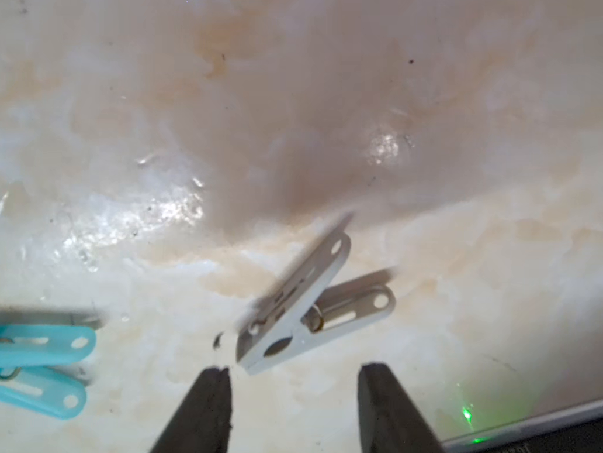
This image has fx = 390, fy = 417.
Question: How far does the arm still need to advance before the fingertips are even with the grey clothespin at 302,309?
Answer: 3.3 cm

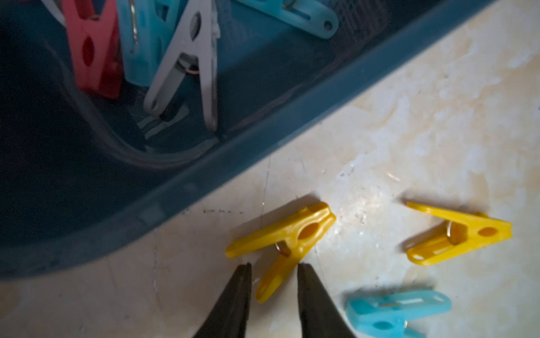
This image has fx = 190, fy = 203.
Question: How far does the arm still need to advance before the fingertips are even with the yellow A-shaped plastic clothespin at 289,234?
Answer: 0.7 cm

